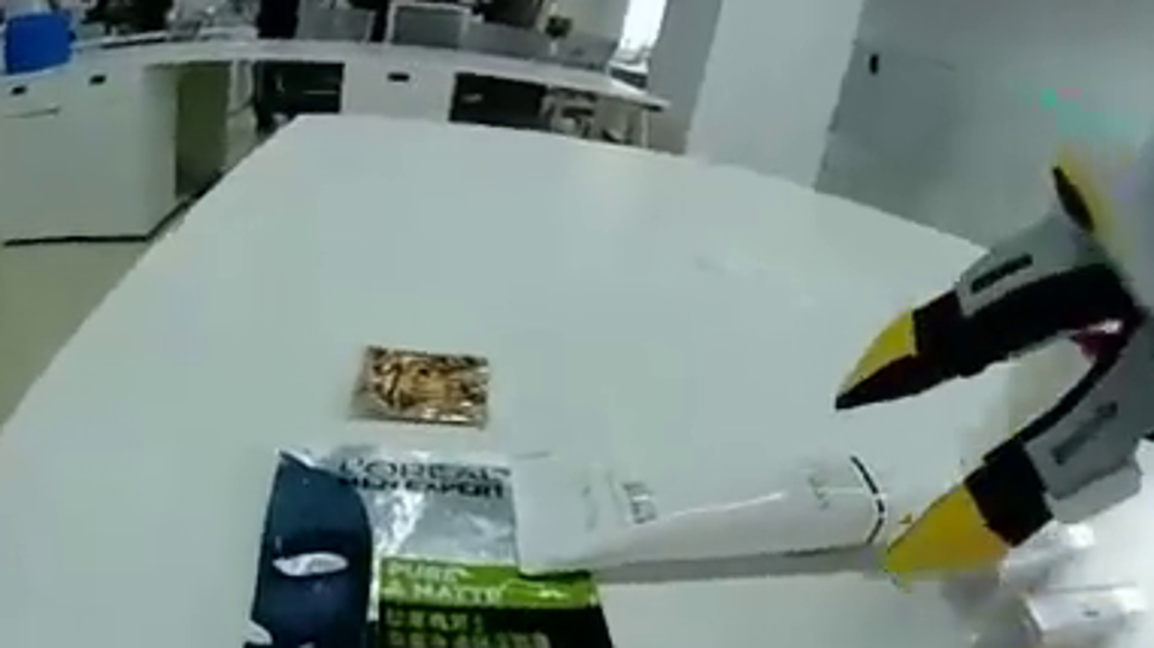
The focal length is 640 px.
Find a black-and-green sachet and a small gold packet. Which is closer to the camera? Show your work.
Black-and-green sachet: at (449, 637), depth ≈ 19.0 cm
Small gold packet: at (425, 383), depth ≈ 30.7 cm
Compare the depths: 19.0 < 30.7
Closer: black-and-green sachet
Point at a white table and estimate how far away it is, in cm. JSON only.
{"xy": [555, 258], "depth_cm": 47.9}
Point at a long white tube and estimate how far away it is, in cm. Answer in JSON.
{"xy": [707, 522], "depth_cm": 23.6}
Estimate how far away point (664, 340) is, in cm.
39.5
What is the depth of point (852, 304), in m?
0.544
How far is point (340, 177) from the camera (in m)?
0.575
